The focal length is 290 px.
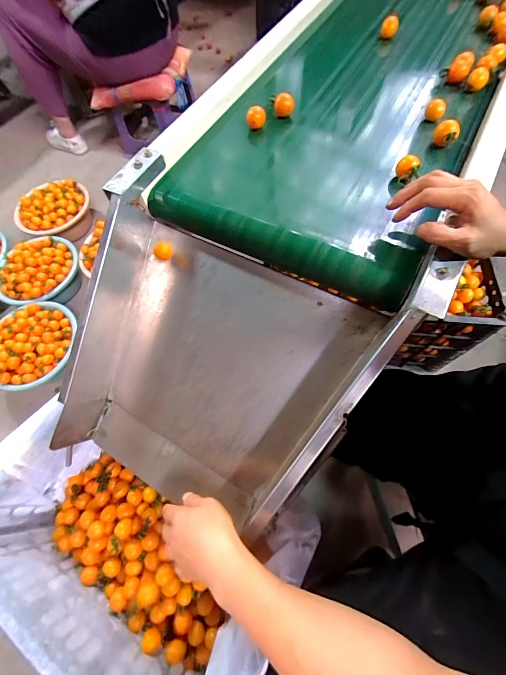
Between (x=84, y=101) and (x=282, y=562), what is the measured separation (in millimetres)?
1909

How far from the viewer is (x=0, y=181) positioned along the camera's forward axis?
3.997 feet

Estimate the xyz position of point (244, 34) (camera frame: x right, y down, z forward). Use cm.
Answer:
(-5.1, -195.3, 190.2)

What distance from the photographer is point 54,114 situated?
121.2cm

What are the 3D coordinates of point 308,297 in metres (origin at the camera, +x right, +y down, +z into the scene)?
(0.081, -0.058, 0.423)

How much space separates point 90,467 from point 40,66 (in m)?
1.396

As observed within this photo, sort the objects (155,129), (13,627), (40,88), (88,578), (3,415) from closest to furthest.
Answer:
(13,627) < (88,578) < (3,415) < (40,88) < (155,129)

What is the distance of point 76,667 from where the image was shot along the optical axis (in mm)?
389

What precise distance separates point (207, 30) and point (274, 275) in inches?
83.67

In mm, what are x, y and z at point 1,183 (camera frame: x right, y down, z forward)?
(-1054, -647, 1218)

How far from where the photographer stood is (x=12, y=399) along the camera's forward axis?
2.752 feet

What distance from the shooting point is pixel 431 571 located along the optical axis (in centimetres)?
33.2

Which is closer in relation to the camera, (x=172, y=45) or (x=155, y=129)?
(x=172, y=45)

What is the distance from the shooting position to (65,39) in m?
0.941

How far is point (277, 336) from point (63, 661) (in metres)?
0.526

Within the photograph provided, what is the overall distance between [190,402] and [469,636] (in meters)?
0.395

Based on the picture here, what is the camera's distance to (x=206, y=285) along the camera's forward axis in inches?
18.24

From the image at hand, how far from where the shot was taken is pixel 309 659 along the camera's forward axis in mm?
230

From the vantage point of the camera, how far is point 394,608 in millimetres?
304

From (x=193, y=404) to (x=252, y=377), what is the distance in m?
0.105

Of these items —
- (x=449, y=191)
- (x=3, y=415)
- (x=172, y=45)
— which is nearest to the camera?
(x=449, y=191)

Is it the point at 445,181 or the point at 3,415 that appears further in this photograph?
the point at 3,415

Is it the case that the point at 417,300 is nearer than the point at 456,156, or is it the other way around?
the point at 417,300
